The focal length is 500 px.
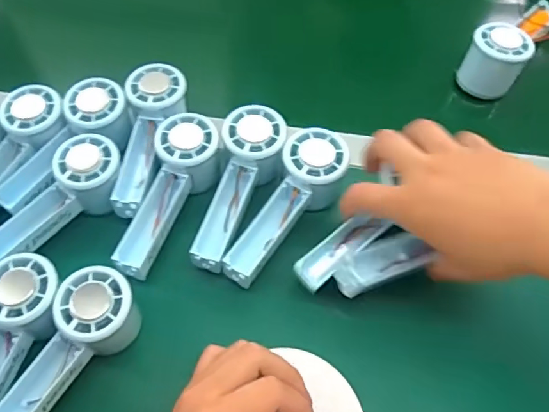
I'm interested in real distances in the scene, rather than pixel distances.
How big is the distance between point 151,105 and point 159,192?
0.085m

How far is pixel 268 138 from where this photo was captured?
0.443 meters

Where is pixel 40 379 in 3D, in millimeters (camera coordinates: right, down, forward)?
(-177, 131, 371)

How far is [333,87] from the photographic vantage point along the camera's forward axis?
117.6 centimetres

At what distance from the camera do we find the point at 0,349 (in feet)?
1.240

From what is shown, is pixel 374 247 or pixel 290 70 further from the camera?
pixel 290 70

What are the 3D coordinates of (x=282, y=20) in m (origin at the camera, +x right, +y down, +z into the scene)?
(0.017, -0.439, 1.173)

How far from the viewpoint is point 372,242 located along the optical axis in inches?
16.53

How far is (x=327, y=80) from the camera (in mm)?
1177

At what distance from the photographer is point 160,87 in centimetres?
47.1

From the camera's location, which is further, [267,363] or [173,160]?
[173,160]

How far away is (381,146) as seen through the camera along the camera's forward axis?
0.397 m

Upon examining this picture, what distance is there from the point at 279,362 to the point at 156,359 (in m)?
0.136

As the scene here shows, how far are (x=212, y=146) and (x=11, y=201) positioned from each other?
7.39 inches

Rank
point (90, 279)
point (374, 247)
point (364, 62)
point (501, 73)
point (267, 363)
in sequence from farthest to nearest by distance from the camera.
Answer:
point (364, 62) → point (501, 73) → point (374, 247) → point (90, 279) → point (267, 363)

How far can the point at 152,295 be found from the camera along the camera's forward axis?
0.425 m

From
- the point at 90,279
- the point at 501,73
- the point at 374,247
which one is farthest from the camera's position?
the point at 501,73

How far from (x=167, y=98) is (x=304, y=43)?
782 millimetres

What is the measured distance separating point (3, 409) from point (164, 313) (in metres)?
0.138

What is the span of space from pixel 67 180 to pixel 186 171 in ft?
0.339

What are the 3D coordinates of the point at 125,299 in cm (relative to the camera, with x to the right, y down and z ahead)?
(-11.3, 7.0, 37.1)

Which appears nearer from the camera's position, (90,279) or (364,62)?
(90,279)

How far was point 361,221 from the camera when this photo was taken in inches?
17.09
